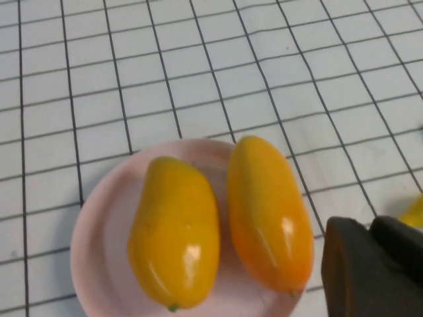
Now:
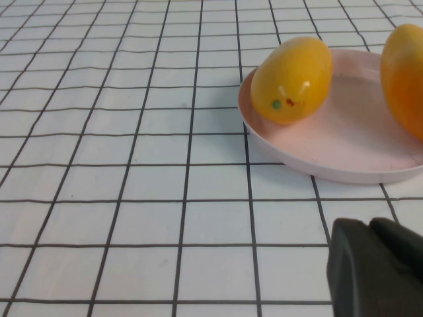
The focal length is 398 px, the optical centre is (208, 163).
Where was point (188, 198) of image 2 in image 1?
out of view
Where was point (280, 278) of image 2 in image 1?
out of view
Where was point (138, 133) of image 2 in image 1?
out of view
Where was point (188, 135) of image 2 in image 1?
[23, 308]
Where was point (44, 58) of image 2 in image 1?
out of view
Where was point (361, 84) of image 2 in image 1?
[213, 181]
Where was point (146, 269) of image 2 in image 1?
out of view
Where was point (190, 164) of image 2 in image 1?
out of view
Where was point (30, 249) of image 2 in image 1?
out of view
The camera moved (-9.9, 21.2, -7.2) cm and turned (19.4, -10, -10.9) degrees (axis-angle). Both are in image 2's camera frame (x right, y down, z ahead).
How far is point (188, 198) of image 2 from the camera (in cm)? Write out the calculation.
In image 1: out of view, so can't triangulate
Estimated depth ≈ 29.4 cm
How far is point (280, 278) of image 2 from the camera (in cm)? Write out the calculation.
In image 1: out of view, so can't triangulate
Estimated depth ≈ 24.0 cm
